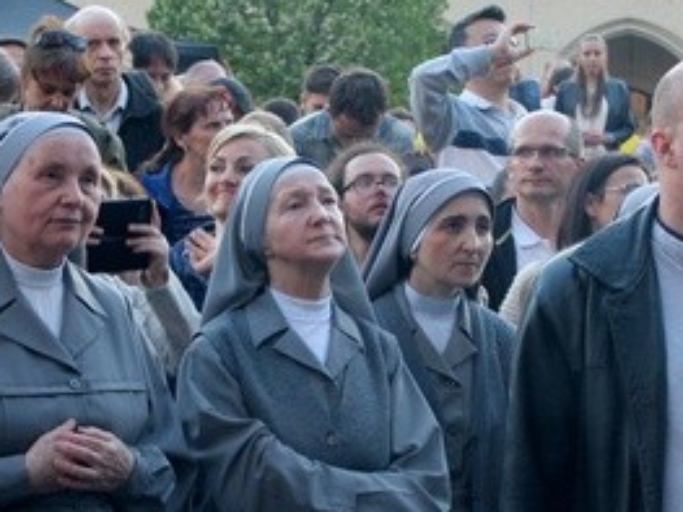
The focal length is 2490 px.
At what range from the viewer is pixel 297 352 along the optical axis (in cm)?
733

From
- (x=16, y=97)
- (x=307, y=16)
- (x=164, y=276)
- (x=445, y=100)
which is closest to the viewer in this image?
(x=164, y=276)

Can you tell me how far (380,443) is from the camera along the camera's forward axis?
735 cm

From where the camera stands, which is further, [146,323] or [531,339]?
[146,323]

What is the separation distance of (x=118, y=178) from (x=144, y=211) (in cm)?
120

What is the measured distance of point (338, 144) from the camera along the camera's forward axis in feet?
38.2

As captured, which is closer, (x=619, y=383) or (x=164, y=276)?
(x=619, y=383)

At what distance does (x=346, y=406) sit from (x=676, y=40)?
47232 mm

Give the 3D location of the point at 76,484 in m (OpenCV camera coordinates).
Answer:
(-0.69, 0.60, 6.50)

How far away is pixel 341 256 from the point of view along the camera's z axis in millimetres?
7434

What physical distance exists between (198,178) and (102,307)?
3243mm

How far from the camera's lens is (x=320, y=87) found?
50.5 feet

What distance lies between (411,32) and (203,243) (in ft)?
122

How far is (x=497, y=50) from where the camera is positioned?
43.0 ft

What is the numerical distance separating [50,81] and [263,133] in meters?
1.15

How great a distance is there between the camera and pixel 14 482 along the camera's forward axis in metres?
6.45

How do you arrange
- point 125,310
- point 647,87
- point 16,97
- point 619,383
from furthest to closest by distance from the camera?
point 647,87 → point 16,97 → point 125,310 → point 619,383

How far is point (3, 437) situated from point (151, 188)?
12.2 ft

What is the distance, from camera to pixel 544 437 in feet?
19.4

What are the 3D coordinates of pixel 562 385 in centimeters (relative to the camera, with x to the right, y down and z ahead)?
(52, 31, 592)

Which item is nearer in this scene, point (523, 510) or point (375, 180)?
point (523, 510)

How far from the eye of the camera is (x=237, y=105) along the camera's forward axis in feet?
40.4

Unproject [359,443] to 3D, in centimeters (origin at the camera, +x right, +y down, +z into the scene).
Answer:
(5, 55, 730)
